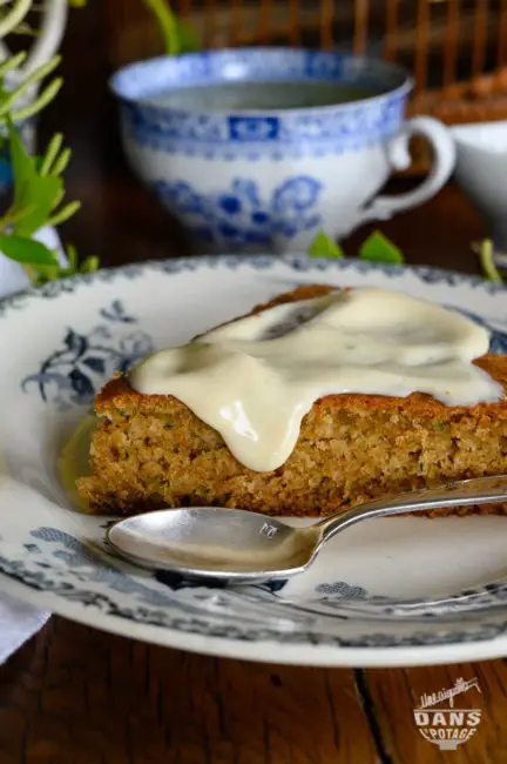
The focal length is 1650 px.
Tell me how wide the teacup handle at [405, 160] is. (Unit: inches) Tell me briefly.
Answer:
The teacup handle at [405, 160] is approximately 0.9 in in width.
Need to know the nearer one: the teacup handle at [405, 160] or the spoon bowl at [215, 542]. Answer in a sentence.
Answer:
Checking the teacup handle at [405, 160] against the spoon bowl at [215, 542], the one with less depth is the spoon bowl.
Identify the larger of the teacup handle at [405, 160] and the white glaze topping. Answer in a sentence.
Answer:
Taking the teacup handle at [405, 160] and the white glaze topping at their real sizes, the bigger is the white glaze topping.
